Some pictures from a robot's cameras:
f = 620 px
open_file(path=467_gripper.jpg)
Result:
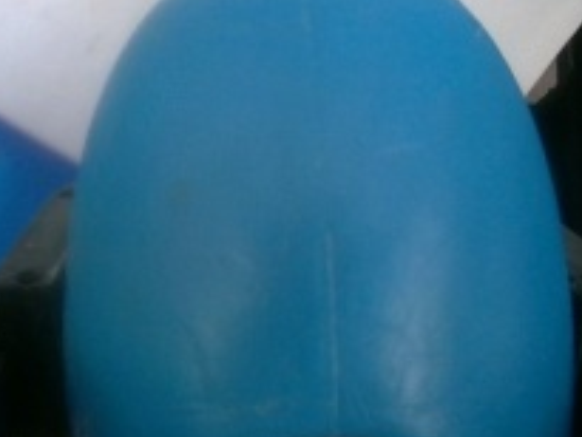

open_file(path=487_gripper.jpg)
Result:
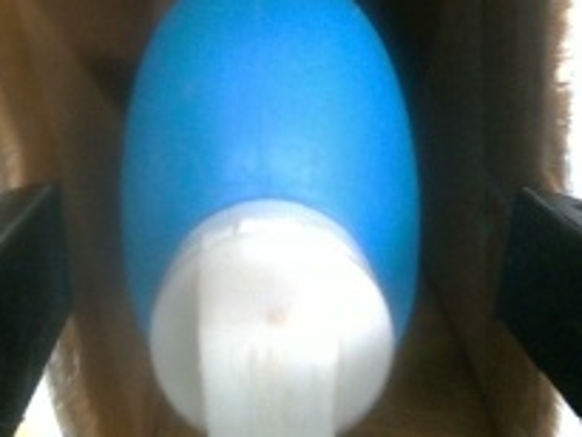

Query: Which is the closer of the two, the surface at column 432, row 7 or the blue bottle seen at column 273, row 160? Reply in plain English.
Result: That's the blue bottle seen at column 273, row 160.
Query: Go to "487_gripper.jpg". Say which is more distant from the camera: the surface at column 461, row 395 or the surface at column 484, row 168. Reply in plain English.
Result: The surface at column 461, row 395, by depth.
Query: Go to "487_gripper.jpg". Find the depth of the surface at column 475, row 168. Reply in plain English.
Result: Roughly 142 mm from the viewpoint.
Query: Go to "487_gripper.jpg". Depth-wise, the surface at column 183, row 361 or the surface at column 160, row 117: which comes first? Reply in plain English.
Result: That would be the surface at column 183, row 361.
